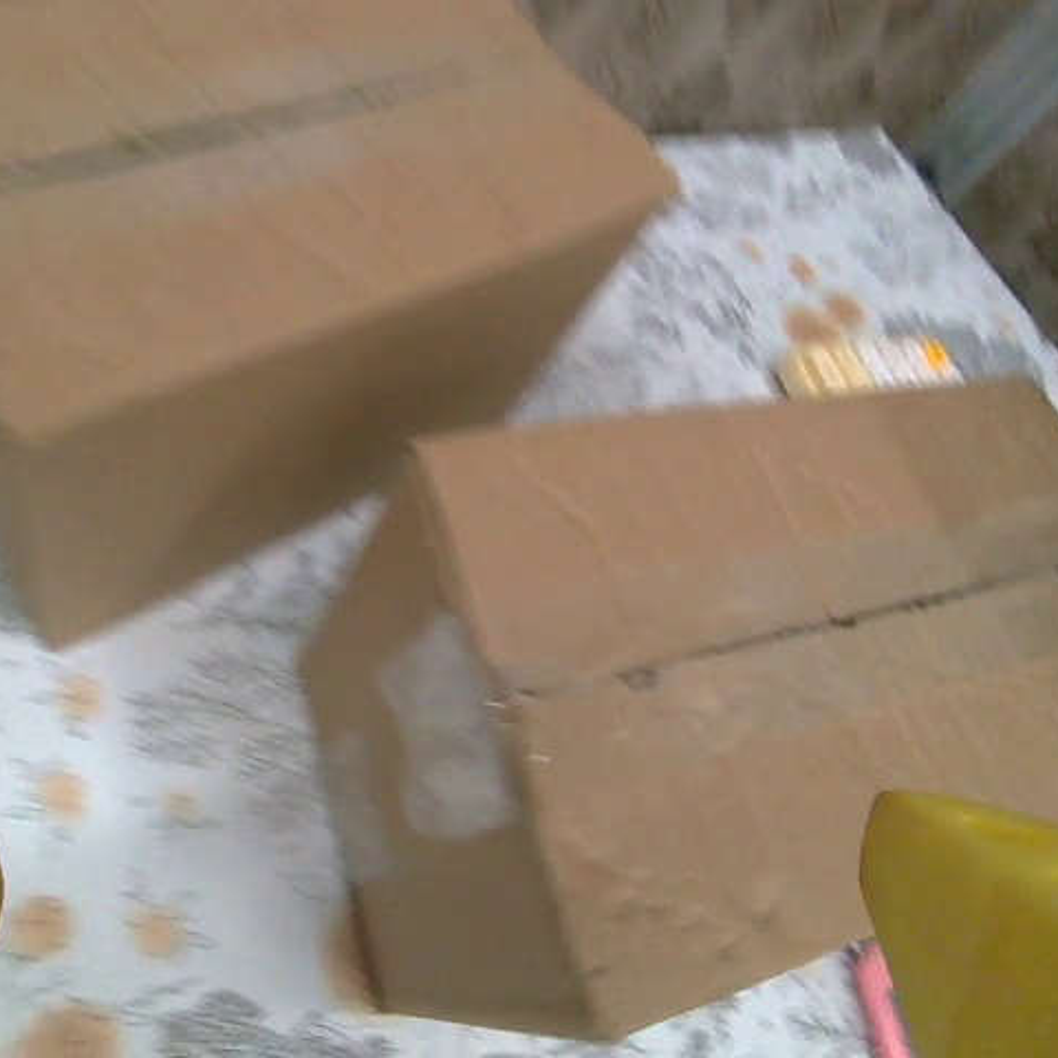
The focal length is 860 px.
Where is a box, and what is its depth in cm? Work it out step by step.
Position in the image: (627, 662)
Edge pixels: (684, 410), (744, 987)
Apparent span = sqrt((744 - 684)^2 + (987 - 410)^2) = 580 px
True span ≈ 14.0 cm
Depth = focal length * true span / apparent span = 860 * 14.0 / 580 = 20.8 cm
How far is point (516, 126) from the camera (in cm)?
27.8
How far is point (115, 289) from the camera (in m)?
0.21
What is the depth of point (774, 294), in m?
0.55
